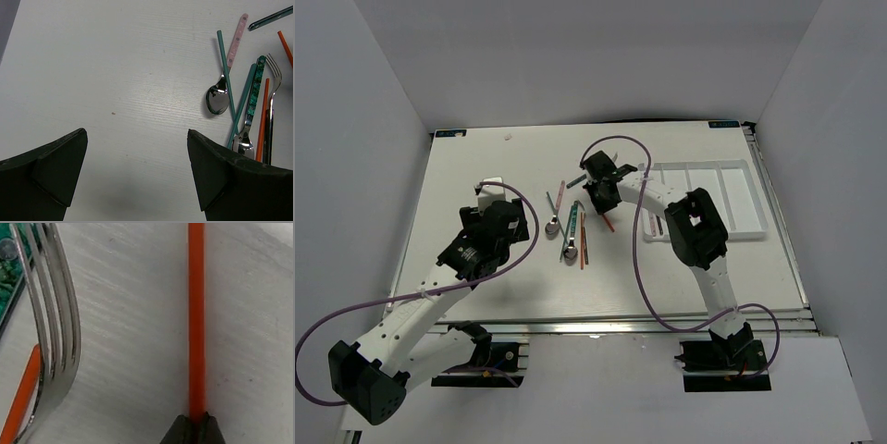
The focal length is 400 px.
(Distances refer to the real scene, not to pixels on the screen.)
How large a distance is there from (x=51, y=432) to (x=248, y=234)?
99 millimetres

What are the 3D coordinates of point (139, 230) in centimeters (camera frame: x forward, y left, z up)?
(12.8, 0.1, 3.1)

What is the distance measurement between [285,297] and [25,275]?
0.081 metres

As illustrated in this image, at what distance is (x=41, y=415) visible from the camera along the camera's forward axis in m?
0.149

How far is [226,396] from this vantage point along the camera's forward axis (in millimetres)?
140

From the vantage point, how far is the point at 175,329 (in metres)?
0.135

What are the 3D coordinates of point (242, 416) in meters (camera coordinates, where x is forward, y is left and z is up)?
(0.141, -0.035, -0.030)

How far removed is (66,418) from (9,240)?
6.3cm

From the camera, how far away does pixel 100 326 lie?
139 millimetres

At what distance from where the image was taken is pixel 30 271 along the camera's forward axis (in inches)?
5.20

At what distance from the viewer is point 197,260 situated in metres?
0.128

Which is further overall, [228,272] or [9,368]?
[9,368]

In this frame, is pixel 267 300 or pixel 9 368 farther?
pixel 9 368

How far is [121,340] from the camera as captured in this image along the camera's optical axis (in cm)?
13.9

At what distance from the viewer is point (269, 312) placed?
12.9cm

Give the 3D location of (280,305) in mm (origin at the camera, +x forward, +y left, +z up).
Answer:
(128, -43, 9)

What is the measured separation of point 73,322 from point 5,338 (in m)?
0.024

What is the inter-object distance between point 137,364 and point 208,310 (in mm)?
31

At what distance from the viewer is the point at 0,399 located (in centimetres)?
15.2

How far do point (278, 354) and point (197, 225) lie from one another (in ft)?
0.162
